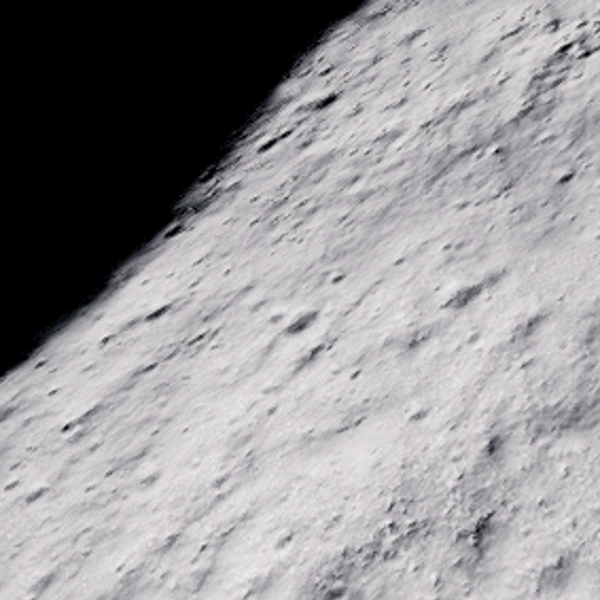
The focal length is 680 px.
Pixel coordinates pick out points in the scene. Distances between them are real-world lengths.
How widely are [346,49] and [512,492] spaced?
16.3 m

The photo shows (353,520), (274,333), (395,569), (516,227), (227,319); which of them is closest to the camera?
(395,569)

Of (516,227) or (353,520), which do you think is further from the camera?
(516,227)

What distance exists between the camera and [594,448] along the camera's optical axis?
32.2 ft

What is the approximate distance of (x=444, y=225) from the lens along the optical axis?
47.6 feet

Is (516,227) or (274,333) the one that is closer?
(516,227)

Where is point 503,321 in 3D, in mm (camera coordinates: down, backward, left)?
(312, -12105, -3648)

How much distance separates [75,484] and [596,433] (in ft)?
30.8

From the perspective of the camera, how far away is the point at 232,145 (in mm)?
20397

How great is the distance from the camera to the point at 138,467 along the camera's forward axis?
525 inches

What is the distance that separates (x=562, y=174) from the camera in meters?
14.0

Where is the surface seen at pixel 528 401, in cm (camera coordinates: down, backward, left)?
(153, -1080, -361)

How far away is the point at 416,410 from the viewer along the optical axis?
11.6 metres

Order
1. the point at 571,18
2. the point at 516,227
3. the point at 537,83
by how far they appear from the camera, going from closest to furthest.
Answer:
the point at 516,227, the point at 537,83, the point at 571,18

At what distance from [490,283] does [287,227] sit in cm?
578

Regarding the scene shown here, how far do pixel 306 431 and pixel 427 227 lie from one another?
17.3ft

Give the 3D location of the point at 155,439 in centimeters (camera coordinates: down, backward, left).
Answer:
(258, -1368, 274)

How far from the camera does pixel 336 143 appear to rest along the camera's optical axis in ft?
60.7

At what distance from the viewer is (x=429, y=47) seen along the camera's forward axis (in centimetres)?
1996

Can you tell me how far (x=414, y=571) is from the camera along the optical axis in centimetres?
981

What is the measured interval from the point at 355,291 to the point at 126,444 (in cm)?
543

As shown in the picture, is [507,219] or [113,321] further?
[113,321]

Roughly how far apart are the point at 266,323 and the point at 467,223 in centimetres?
480
